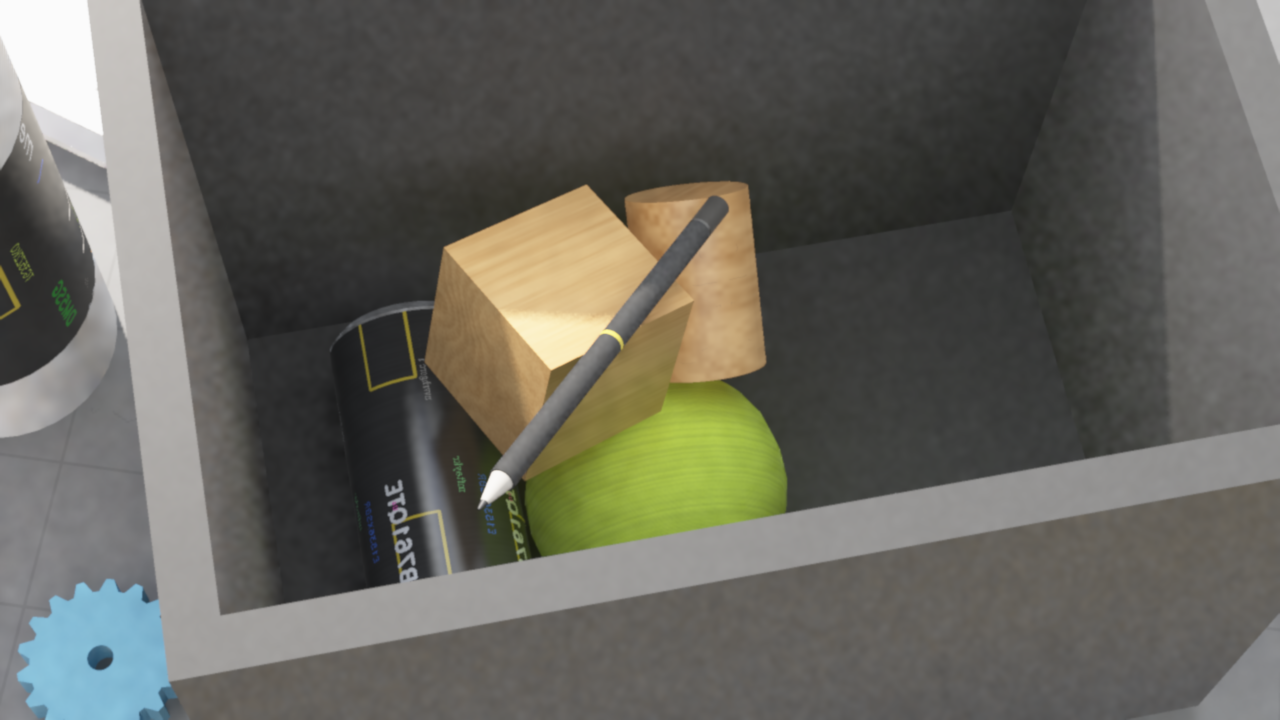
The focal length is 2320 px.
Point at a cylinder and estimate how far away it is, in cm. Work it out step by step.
Position in the image: (708, 278)
Opposite edges: (685, 184), (707, 380)
Apparent span = sqrt((707 - 685)^2 + (380 - 184)^2) = 197 px
Real span ≈ 6.1 cm
Depth = focal length * real span / apparent span = 2320 * 6.1 / 197 = 71.8 cm
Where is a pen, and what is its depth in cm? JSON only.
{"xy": [603, 351], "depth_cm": 63.3}
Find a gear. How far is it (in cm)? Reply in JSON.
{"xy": [91, 641], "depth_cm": 74.4}
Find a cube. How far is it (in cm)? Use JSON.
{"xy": [547, 320], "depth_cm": 65.0}
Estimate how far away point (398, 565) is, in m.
0.716
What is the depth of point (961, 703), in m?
0.691
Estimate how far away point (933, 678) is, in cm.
65.8
